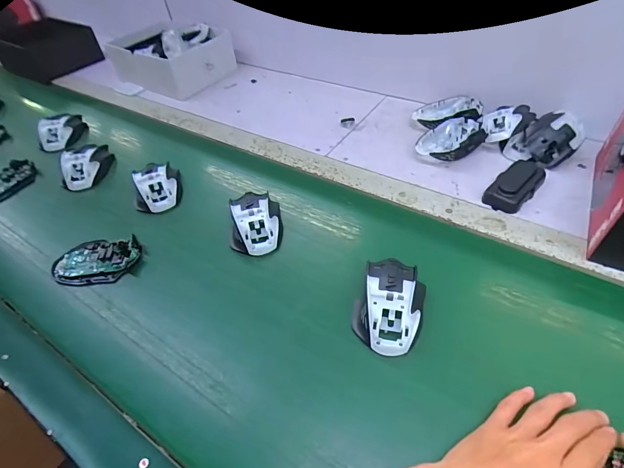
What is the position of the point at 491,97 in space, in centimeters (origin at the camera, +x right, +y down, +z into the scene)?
(31.4, -23.9, 63.1)

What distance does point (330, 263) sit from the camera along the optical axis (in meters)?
0.466

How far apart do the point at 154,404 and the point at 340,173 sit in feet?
1.336

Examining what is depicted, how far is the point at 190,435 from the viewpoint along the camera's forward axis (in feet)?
1.095

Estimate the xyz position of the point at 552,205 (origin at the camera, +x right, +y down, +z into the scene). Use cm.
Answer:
(33.9, -3.9, 50.7)

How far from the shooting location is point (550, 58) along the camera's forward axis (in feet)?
1.927

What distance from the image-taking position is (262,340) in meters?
0.397

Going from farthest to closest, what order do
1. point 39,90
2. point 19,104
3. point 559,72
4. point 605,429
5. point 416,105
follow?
point 19,104 → point 39,90 → point 416,105 → point 559,72 → point 605,429

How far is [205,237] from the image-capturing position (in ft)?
1.666

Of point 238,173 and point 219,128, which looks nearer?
point 238,173

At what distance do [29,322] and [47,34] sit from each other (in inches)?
34.33

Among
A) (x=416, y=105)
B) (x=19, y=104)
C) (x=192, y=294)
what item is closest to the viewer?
(x=192, y=294)

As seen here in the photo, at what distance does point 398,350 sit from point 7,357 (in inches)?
17.03

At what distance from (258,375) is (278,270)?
0.438 feet

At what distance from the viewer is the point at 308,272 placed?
0.461 m

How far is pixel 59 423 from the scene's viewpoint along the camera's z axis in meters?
0.352

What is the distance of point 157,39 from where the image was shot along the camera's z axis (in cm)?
85.9

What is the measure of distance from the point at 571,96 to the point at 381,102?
32.2 centimetres

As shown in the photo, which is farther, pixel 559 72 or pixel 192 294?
pixel 559 72

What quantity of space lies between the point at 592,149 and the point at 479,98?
19.5 centimetres

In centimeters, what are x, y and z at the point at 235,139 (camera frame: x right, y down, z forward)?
(-14.4, -17.9, 68.1)

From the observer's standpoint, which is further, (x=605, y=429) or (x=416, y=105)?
(x=416, y=105)

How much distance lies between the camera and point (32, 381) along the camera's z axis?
390 mm
